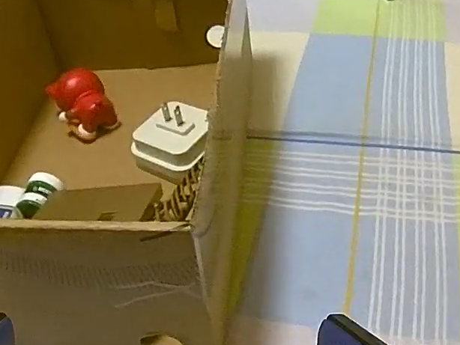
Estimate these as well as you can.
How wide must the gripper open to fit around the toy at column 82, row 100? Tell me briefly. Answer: Around 5cm across.
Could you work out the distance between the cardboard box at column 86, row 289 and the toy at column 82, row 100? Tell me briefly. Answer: Around 25cm, point to point.
